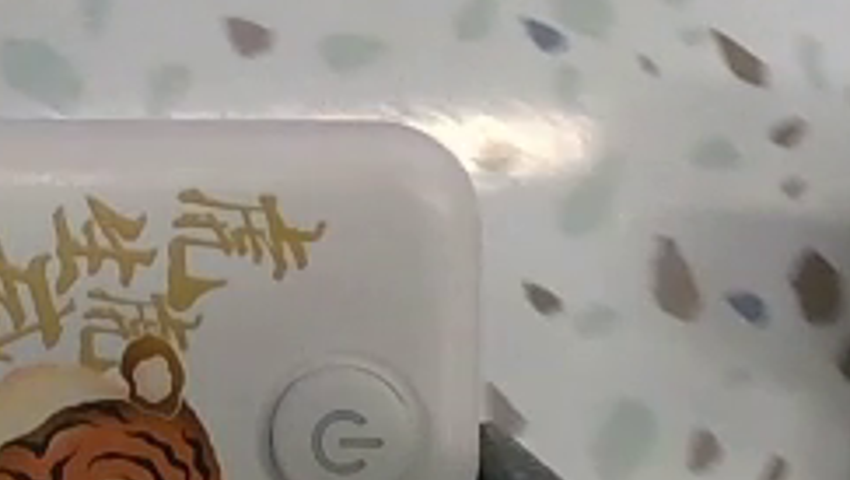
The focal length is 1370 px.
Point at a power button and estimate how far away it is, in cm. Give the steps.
Pixel: (348, 422)
Opposite edges: (271, 434), (421, 434)
Size in pixels = 421 - 271 = 150 px
True size ~ 1.3 cm
Depth = focal length * true size / size in pixels = 1370 * 1.3 / 150 = 11.9 cm
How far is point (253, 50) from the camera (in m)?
0.308
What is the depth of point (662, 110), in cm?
33.4
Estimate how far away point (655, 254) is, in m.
0.331
